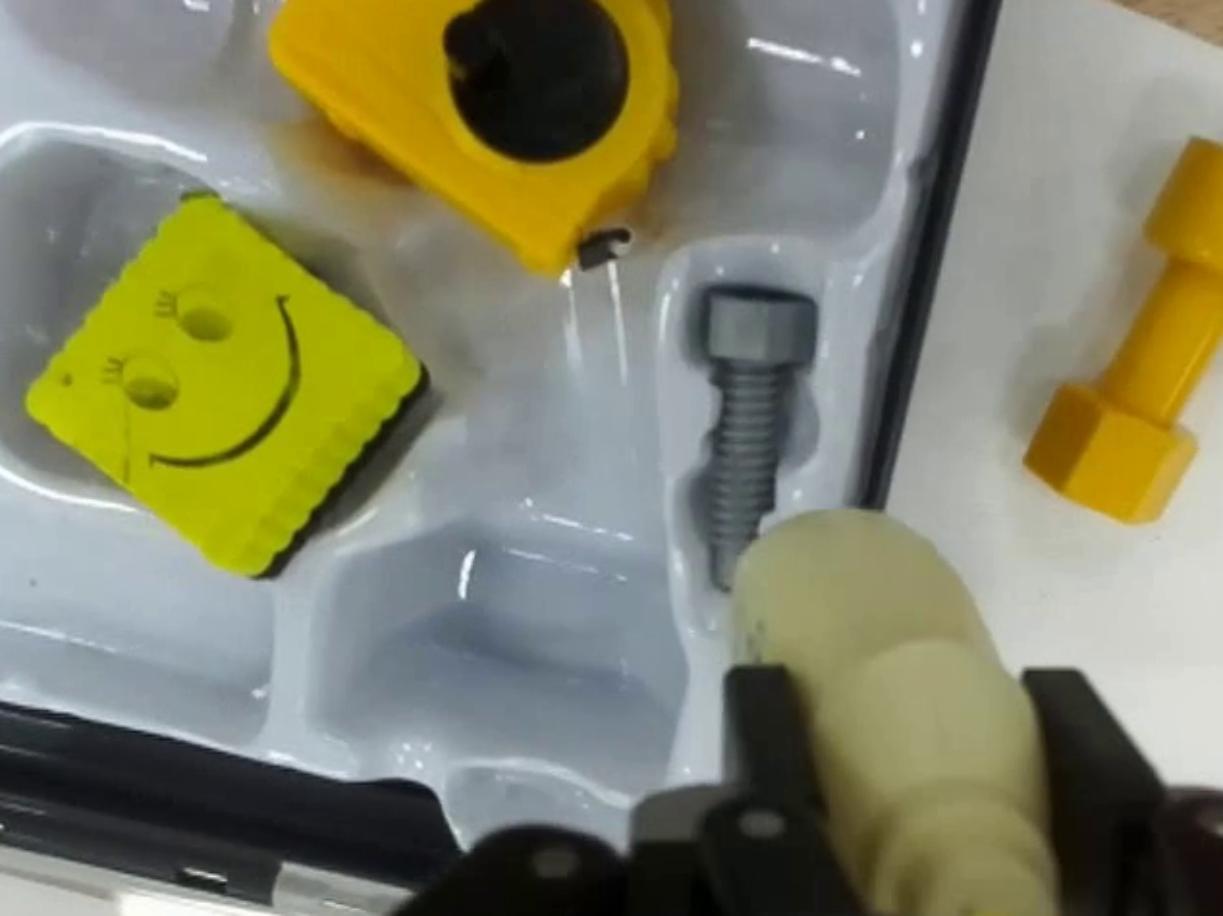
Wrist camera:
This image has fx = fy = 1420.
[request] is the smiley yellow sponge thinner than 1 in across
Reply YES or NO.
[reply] NO
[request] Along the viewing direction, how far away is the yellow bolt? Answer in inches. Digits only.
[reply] 10.3
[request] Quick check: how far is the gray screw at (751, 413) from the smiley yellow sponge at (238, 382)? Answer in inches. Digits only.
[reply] 3.5
